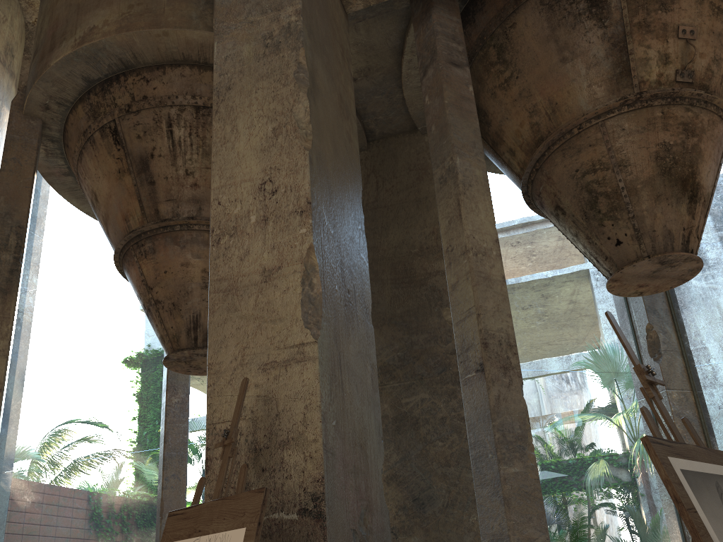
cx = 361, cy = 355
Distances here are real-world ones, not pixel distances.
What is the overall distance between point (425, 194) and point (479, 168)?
2429mm

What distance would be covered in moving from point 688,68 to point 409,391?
12.7ft

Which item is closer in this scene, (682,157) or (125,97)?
(682,157)

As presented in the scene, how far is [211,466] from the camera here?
120 inches

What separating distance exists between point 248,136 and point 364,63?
3573mm

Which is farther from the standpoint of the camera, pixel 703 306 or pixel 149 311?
pixel 703 306

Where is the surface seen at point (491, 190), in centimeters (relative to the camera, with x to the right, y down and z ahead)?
(466, -589, 2220)

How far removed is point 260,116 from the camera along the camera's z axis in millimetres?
3711

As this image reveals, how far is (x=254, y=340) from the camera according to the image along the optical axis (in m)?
3.21

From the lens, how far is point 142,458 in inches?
1431

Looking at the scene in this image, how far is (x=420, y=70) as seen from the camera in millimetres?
5511

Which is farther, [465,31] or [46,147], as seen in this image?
[46,147]

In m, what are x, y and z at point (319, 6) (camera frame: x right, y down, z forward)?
(-0.30, -2.45, 4.36)

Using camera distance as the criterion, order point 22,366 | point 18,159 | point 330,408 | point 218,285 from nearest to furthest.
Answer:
point 330,408, point 218,285, point 18,159, point 22,366

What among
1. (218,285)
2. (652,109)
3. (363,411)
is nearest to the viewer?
(218,285)

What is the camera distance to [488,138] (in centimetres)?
653

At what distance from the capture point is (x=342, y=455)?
10.4 feet

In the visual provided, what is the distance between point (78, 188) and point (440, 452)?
19.1 feet

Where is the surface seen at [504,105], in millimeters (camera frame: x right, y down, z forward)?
(1388, -2421, 6022)

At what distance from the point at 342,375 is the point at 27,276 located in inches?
1423

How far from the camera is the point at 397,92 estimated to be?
7.09 metres

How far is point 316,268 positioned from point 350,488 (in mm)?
1171

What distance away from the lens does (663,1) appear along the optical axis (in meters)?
5.19
